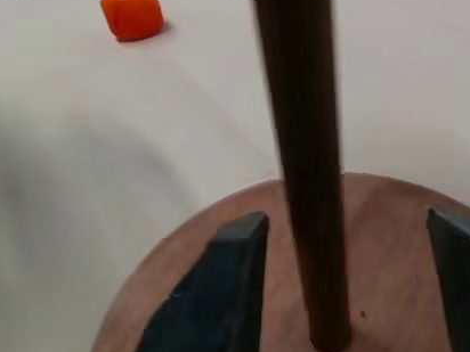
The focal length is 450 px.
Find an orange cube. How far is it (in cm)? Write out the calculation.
Location: (131, 11)
Endpoints: (107, 24), (159, 1)
Size in the image = sqrt((159 - 107)^2 + (24 - 1)^2) = 57 px
Real size ≈ 4.1 cm
Depth = focal length * real size / size in the image = 450 * 4.1 / 57 = 32.4 cm
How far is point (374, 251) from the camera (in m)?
0.146
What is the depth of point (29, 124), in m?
0.269
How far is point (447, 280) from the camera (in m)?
0.093
